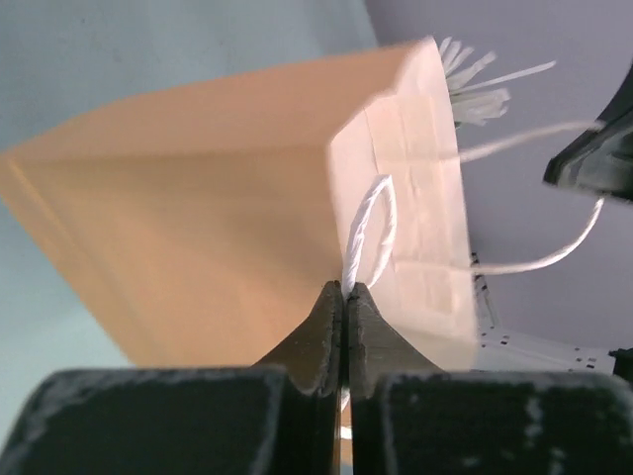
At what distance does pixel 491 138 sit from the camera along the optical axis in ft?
2.61

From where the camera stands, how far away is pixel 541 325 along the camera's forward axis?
838mm

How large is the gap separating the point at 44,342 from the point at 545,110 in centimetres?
79.1

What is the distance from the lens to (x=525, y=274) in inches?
32.71

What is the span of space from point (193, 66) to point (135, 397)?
63.3 cm

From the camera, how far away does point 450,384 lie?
0.03 meters

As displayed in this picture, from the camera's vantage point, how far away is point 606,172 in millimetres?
223

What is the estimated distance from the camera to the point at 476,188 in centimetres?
85.5

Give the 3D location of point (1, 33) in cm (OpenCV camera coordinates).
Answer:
(-33.1, -21.6, 47.6)

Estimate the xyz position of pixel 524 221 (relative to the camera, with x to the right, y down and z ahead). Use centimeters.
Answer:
(40.7, -3.2, 79.8)

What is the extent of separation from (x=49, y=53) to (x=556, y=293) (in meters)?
0.88

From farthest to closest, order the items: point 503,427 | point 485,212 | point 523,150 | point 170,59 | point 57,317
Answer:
1. point 485,212
2. point 523,150
3. point 170,59
4. point 57,317
5. point 503,427

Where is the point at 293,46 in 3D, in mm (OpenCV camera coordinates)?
(-37, -316, 706)

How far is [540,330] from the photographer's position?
84.5cm

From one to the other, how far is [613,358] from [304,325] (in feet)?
1.73

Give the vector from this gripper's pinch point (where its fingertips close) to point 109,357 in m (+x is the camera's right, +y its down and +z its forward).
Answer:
(-0.235, 0.113, 0.331)

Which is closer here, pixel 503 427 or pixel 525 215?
pixel 503 427

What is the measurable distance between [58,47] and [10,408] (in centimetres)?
38.6

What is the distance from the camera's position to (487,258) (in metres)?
0.89

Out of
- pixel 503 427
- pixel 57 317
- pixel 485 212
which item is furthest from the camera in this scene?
pixel 485 212

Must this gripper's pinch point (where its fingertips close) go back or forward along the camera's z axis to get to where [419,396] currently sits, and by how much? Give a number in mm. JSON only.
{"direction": "back", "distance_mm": 117}

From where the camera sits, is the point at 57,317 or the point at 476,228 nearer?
the point at 57,317

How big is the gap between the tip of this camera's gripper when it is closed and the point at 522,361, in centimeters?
47.6

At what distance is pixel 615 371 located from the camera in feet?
1.51

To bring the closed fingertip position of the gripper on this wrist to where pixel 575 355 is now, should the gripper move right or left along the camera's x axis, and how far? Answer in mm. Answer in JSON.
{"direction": "right", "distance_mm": 313}

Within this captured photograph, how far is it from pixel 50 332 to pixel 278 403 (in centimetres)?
50.4

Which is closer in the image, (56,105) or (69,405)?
(69,405)
